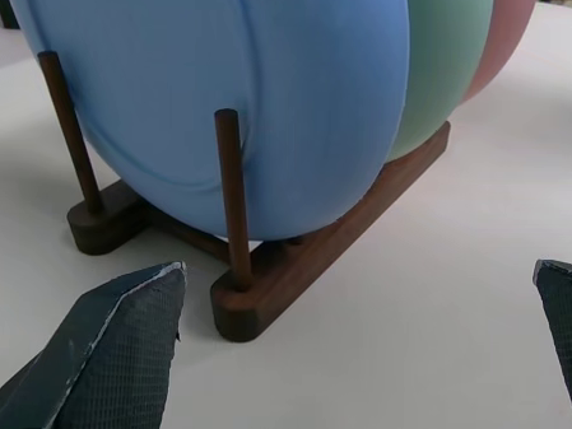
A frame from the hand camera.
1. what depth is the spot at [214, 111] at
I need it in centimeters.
It's roughly 17.2cm from the lens.
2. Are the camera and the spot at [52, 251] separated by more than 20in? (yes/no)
no
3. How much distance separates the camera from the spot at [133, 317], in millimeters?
The depth is 78mm.
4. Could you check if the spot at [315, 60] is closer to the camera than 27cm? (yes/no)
yes
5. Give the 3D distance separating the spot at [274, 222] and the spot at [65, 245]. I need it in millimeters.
Somewhere around 128mm.
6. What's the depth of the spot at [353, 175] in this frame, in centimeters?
Depth: 16.9cm.
